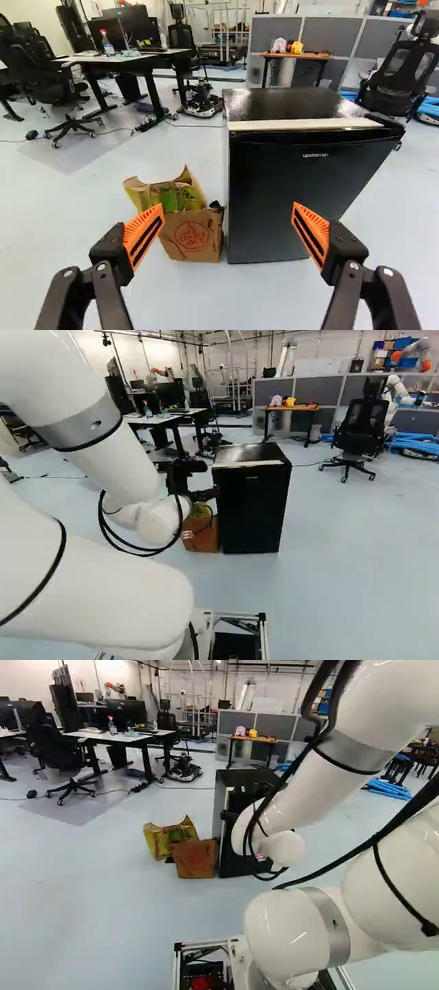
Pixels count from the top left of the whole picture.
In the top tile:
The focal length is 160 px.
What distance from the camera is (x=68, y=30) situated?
3374 mm

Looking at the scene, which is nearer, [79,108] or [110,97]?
[79,108]

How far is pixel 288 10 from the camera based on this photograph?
2717 mm

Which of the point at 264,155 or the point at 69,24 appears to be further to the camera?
the point at 69,24

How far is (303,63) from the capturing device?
2746 mm

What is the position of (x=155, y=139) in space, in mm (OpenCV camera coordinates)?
(-837, -382, 1953)

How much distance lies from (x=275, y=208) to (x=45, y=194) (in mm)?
1817

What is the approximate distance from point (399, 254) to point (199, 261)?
3.883 feet

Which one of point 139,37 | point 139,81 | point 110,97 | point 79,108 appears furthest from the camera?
point 139,81

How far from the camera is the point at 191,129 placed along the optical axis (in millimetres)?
2151

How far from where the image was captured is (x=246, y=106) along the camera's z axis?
538 millimetres

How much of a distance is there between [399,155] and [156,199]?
2378 mm

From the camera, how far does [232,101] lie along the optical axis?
1.900 feet

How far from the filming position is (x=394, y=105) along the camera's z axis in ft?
5.085

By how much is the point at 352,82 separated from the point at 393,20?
87.1 centimetres

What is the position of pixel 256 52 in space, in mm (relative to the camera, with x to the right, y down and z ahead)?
(519, -2056, 2827)

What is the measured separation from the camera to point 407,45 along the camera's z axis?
4.088ft
